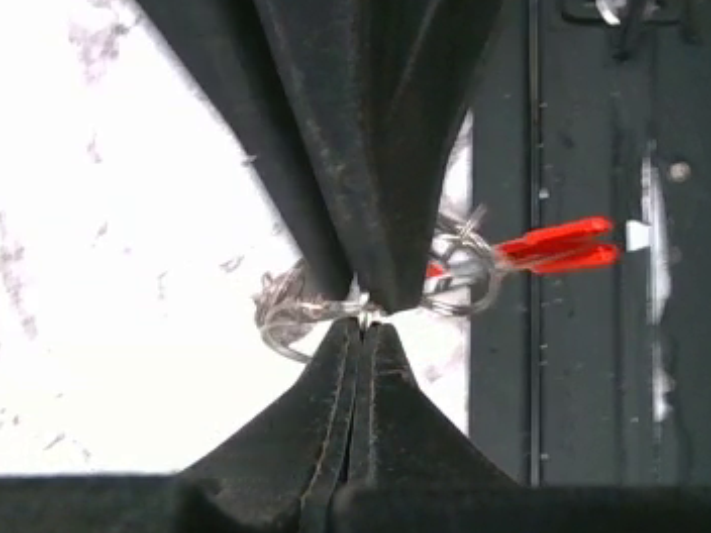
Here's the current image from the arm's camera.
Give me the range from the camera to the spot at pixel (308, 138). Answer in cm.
Roughly 11.8 cm
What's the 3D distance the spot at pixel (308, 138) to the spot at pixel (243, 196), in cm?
Roughly 30.4 cm
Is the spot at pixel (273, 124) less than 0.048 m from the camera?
No
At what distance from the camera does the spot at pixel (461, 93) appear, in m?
Roughly 0.140 m
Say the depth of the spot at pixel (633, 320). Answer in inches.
Roughly 16.3 in
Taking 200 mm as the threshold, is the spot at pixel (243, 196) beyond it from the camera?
Yes
